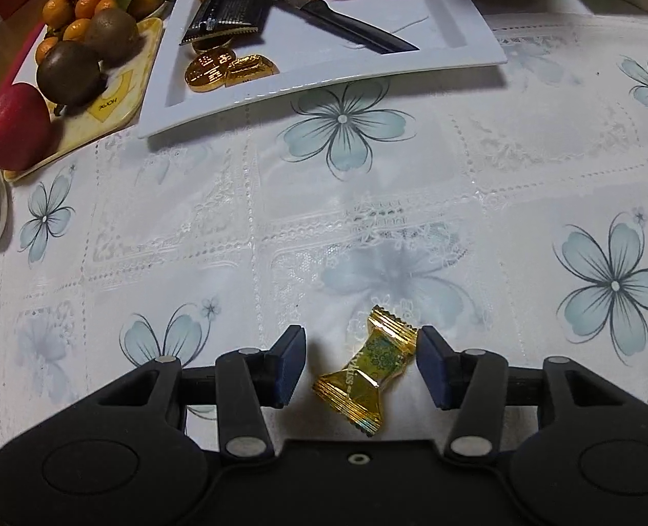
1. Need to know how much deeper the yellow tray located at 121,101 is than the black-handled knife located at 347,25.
3.9 cm more distance.
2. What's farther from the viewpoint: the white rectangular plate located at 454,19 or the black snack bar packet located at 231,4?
The black snack bar packet is the more distant one.
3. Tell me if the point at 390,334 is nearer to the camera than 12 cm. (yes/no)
no
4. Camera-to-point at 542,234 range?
The camera is 17.7 cm from the point at 542,234.
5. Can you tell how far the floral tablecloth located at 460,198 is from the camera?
I'd say 19.1 cm.
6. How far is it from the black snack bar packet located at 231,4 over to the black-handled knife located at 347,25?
10.2 cm or so.
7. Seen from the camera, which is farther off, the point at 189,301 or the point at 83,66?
It's the point at 83,66.
